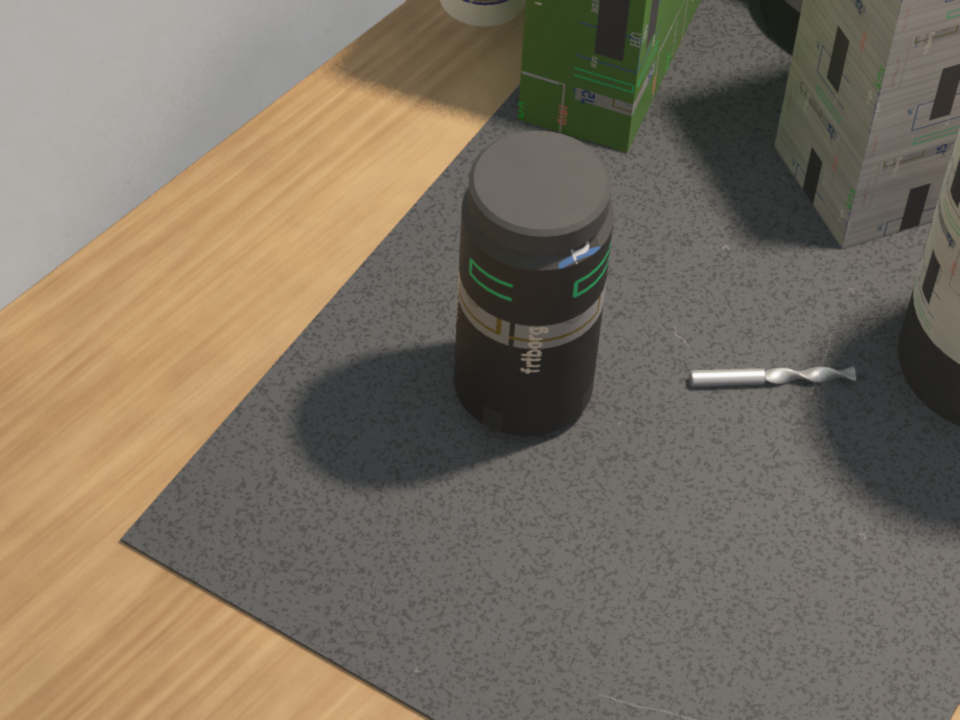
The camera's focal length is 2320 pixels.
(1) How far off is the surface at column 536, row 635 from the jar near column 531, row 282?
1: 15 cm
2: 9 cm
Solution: 1
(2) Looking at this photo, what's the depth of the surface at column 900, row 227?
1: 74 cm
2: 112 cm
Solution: 2
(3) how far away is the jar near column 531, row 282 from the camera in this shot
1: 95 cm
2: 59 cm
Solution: 1
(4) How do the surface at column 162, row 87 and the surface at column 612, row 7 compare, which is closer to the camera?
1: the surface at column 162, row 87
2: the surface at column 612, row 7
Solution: 2
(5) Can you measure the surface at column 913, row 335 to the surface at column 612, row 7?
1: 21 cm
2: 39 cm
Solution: 1
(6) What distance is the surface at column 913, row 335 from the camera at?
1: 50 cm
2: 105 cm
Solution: 2
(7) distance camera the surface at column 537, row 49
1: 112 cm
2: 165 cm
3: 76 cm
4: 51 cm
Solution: 1
